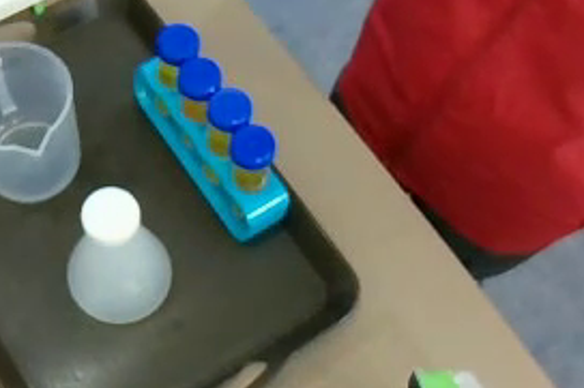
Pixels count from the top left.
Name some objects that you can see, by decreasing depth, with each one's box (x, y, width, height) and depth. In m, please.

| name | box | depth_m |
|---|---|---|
| blue tube rack | [133, 58, 157, 184] | 0.607 |
| white plastic bottle | [67, 186, 105, 138] | 0.551 |

